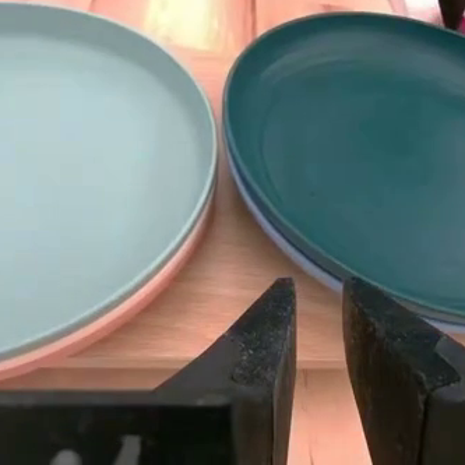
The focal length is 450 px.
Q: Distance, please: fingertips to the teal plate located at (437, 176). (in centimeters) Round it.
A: about 15 cm
